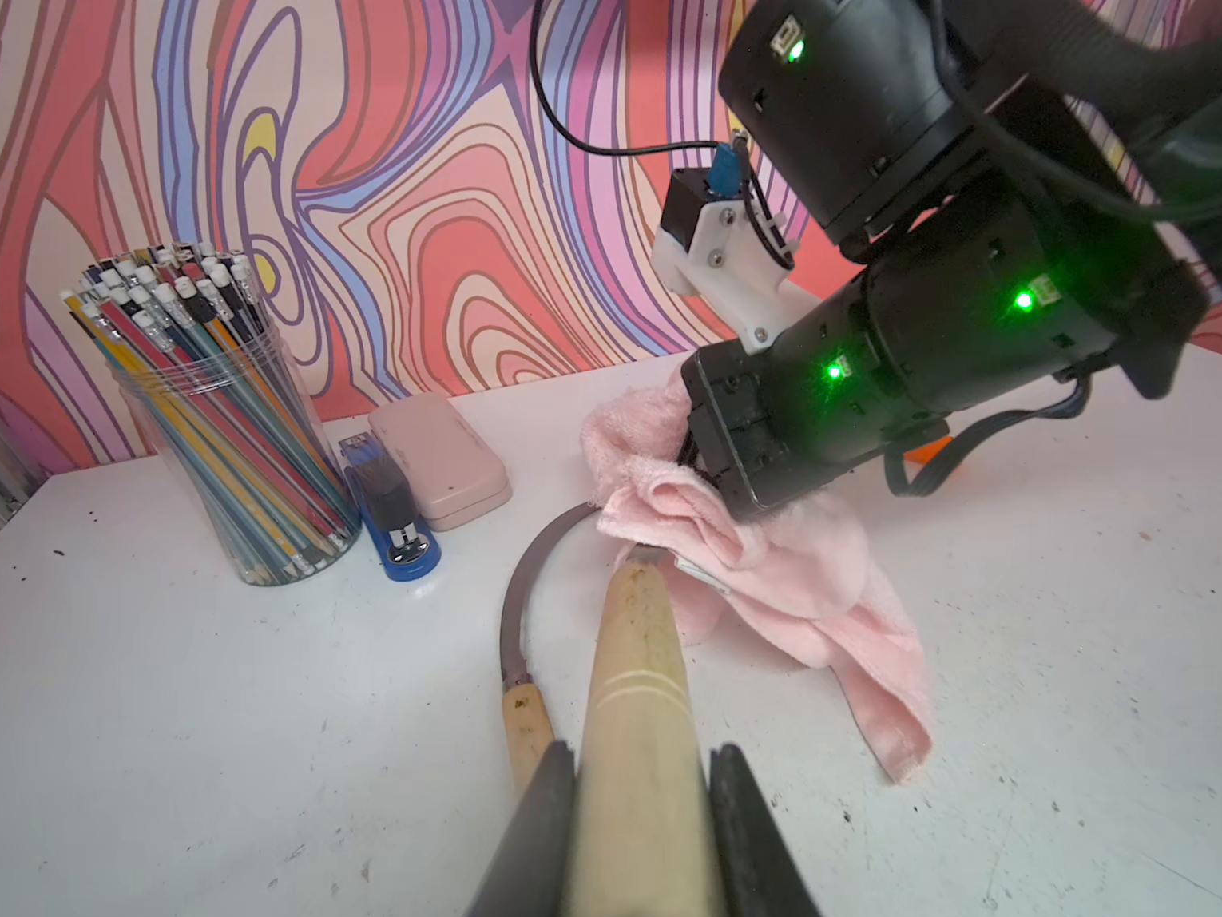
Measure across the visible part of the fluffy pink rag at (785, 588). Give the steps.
True span: about 23.2 cm
Edge pixels: (582, 435), (929, 697)
Span in the image = sqrt((929 - 582)^2 + (697 - 435)^2) = 435 px
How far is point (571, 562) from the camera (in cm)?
36.5
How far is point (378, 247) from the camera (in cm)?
51.2
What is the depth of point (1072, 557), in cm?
34.5
